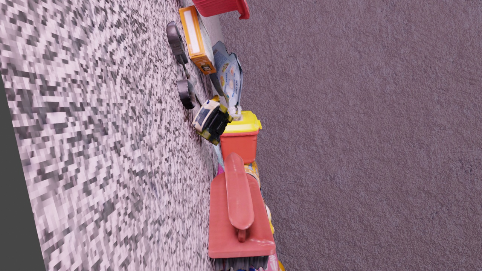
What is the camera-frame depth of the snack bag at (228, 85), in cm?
64.8
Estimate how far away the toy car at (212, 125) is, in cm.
39.9
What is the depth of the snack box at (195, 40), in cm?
56.9
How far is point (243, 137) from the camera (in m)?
0.59
